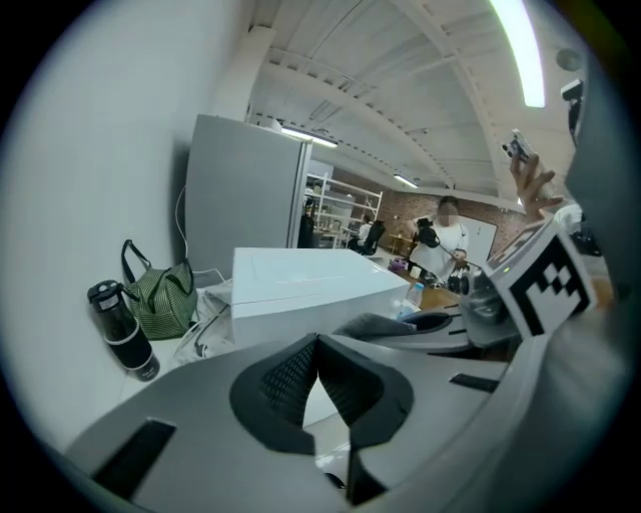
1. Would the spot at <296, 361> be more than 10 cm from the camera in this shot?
no
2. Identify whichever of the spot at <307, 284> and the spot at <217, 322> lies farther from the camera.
the spot at <217, 322>
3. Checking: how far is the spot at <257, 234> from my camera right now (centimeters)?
about 72.0 cm
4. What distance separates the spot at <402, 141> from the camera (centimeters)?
about 227.8 cm
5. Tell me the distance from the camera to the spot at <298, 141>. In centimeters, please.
about 66.4 cm
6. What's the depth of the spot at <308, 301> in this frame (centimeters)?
about 25.2 cm
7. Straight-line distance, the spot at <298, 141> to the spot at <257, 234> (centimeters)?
about 52.0 cm
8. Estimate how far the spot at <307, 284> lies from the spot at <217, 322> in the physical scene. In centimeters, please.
about 35.5 cm
